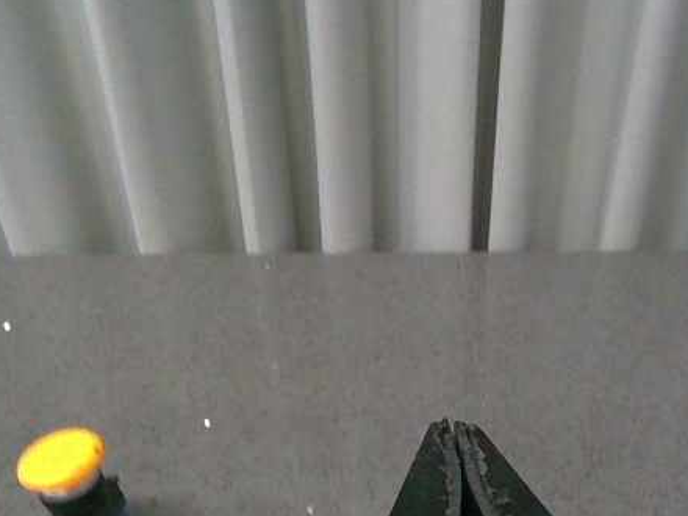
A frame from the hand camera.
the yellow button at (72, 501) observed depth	29.7 centimetres
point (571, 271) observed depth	60.6 centimetres
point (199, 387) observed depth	46.7 centimetres
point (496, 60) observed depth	58.4 centimetres
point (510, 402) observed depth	43.4 centimetres
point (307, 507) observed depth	35.9 centimetres
